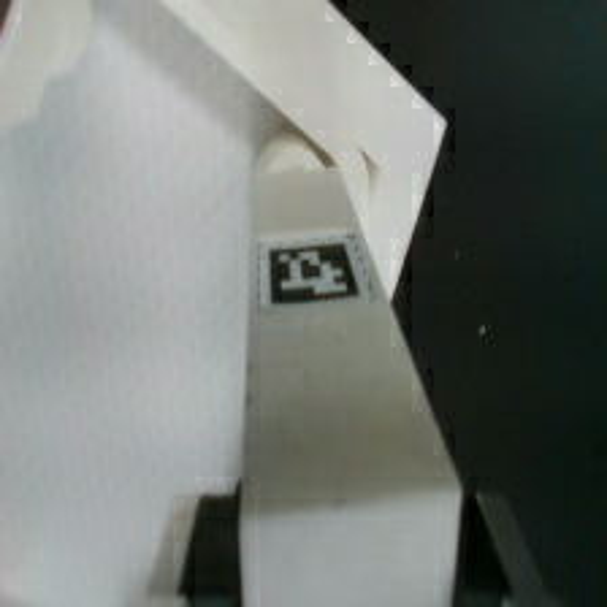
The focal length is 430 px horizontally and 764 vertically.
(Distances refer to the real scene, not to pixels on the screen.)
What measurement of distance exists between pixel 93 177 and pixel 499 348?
20.0 centimetres

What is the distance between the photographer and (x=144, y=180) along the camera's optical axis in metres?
0.18

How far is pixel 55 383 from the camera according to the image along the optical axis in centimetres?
18.9

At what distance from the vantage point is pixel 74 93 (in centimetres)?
16.8

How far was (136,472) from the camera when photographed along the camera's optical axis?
204mm

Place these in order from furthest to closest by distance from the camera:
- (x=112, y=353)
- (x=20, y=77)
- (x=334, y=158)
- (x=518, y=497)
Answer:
(x=518, y=497), (x=112, y=353), (x=334, y=158), (x=20, y=77)

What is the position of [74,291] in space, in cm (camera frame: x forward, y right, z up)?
(18.3, -9.9, 0.2)

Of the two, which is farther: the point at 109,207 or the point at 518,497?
the point at 518,497

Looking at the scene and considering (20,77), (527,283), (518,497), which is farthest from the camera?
(518,497)

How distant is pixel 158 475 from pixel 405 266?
132 millimetres

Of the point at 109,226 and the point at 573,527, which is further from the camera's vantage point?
the point at 573,527

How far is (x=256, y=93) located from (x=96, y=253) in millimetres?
77

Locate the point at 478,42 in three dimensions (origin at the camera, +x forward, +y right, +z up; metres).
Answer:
(0.193, 0.076, 0.065)

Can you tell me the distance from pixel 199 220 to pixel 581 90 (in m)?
0.18

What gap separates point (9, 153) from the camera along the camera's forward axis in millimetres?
168

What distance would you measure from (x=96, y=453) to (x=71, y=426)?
13mm

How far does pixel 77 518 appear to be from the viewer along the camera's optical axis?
20.3cm

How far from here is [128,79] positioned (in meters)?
0.17

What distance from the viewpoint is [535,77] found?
0.20 meters

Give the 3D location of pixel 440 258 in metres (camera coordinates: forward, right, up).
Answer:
(0.211, 0.065, 0.011)

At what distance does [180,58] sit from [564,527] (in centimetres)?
25.7

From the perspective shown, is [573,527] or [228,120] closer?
[228,120]

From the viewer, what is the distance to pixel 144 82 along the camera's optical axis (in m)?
0.17
